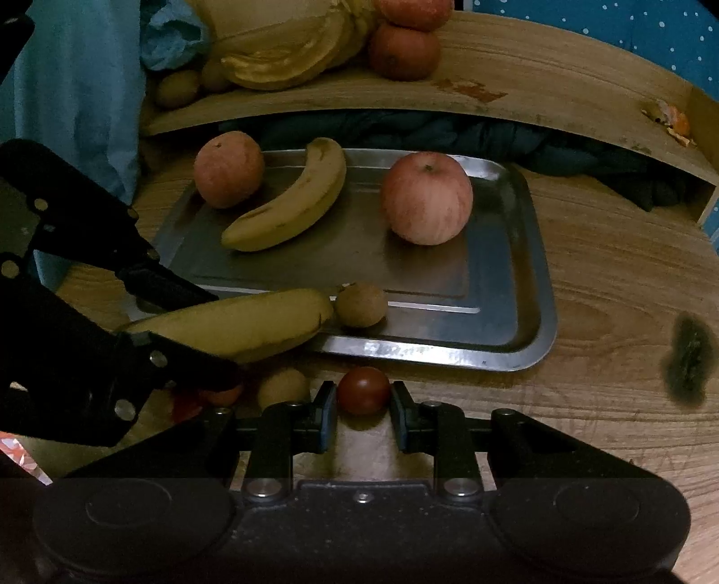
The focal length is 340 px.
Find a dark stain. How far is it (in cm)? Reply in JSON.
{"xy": [475, 90], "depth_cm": 24.2}
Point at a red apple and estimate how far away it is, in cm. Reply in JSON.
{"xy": [428, 197], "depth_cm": 19.3}
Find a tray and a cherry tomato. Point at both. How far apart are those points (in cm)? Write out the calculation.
Tray: at (472, 301), depth ~ 20.2 cm
Cherry tomato: at (363, 390), depth ~ 14.5 cm
Difference in the image plane ~ 7.9 cm
Depth difference = 20.2 - 14.5 = 5.7 cm
Straight-line distance = sqrt(difference in the image plane**2 + depth difference**2) = sqrt(7.9**2 + 5.7**2) = 9.7 cm
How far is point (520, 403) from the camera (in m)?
0.16
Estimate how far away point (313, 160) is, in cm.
24.9
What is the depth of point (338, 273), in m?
0.22
